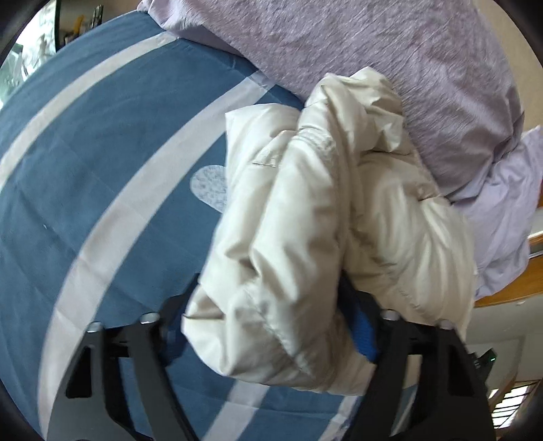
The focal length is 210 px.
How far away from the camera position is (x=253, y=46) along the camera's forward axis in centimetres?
18.0

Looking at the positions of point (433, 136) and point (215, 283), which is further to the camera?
point (433, 136)

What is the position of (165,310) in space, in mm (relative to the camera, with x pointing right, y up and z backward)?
(-42, -35, -69)

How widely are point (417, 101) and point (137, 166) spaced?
268mm

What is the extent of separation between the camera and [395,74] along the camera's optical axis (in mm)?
143

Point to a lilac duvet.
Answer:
(390, 50)

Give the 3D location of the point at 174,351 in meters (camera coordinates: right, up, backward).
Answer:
(-0.037, -0.050, -0.062)

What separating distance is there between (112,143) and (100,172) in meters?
0.03

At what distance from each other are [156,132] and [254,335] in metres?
0.16

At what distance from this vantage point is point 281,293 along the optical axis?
0.211ft

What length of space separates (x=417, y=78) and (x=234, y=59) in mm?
214

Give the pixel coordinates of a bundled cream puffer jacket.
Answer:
(325, 237)

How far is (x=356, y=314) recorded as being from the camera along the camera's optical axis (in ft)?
0.24

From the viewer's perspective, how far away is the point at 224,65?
19.6cm

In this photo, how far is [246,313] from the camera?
0.206 feet

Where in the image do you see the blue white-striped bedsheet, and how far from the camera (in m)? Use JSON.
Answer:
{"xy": [101, 169], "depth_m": 0.114}

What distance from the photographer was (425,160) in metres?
0.23

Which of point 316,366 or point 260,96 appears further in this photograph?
point 260,96

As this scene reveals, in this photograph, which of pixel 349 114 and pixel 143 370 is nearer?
pixel 143 370

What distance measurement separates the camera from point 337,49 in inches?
5.56
